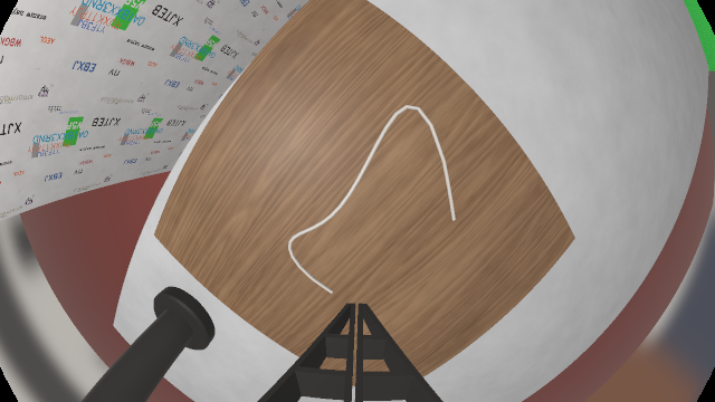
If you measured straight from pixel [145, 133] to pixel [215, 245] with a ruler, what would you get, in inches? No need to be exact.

23in

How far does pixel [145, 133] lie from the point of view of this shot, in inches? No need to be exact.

19in

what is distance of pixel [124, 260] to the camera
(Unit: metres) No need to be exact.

1.06m

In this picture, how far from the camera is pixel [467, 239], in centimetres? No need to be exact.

20cm

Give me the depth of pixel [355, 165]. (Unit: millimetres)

189mm

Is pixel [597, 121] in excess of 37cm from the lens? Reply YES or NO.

NO

